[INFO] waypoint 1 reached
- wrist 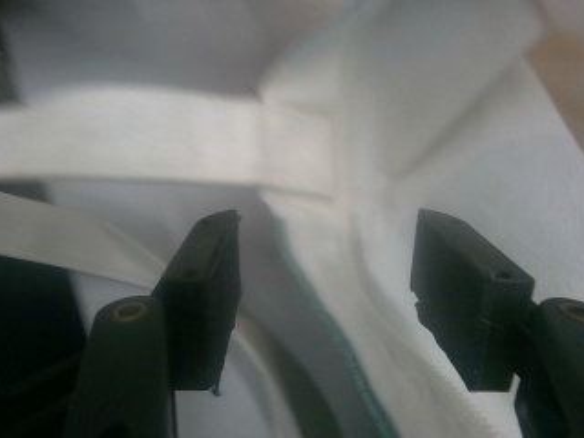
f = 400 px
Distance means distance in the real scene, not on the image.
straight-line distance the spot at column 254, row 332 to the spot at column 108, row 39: 6.7 in
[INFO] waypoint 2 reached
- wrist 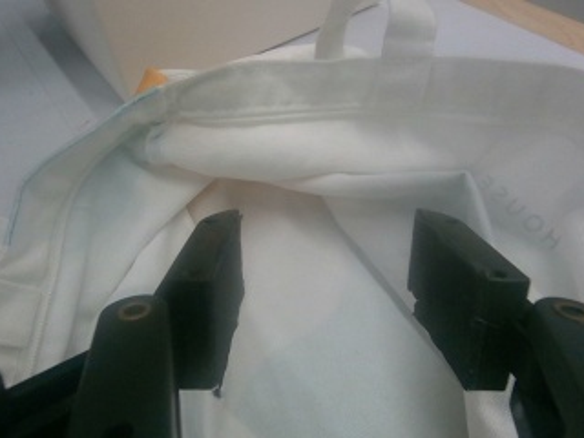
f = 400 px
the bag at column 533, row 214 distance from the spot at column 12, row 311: 9.7 in
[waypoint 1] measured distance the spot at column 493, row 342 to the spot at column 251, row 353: 4.2 in
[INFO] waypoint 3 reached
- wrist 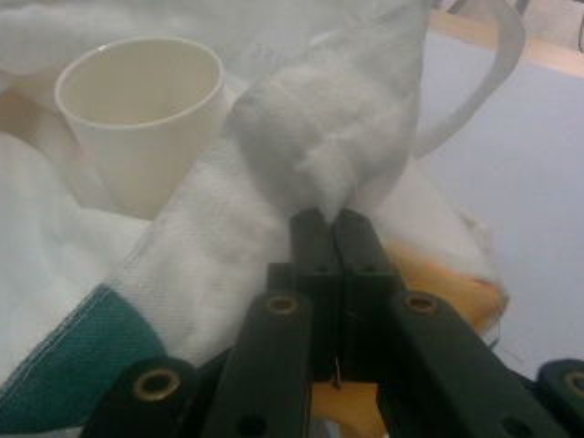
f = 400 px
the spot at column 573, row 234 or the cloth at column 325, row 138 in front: The cloth at column 325, row 138
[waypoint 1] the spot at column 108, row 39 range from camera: 8.3 in
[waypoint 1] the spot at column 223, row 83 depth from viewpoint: 7.9 in
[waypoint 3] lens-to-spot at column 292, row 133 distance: 4.0 in
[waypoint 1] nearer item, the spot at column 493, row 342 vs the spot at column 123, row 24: The spot at column 493, row 342
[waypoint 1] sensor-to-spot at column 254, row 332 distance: 6.5 in
